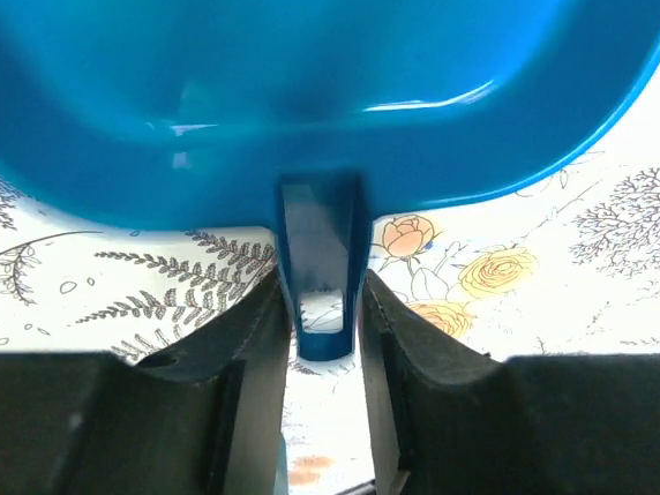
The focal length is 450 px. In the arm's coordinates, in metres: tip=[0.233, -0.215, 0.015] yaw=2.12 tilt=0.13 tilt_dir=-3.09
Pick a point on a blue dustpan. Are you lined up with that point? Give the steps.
Blue dustpan: pixel (315, 68)
Spot straight below the gripper: (323, 277)
Gap right in the picture: about -0.002 m
Gap up in the picture: about 0.074 m
Picture right, in the arm's axes = (cos(yaw), sin(yaw)) = (cos(2.12), sin(2.12)) = (-0.522, 0.853)
Picture up, in the arm's axes = (-sin(yaw), cos(yaw)) = (-0.853, -0.522)
Move = gap right * picture right + gap up * picture up = -0.002 * (-0.522, 0.853) + 0.074 * (-0.853, -0.522) = (-0.062, -0.040) m
Target = tip + move = (0.233, -0.215) + (-0.062, -0.040) = (0.171, -0.255) m
Distance to move = sqrt((-0.062)^2 + (-0.040)^2) = 0.074 m
Lined up (within 0.02 m)? 0.074 >= 0.02, so no
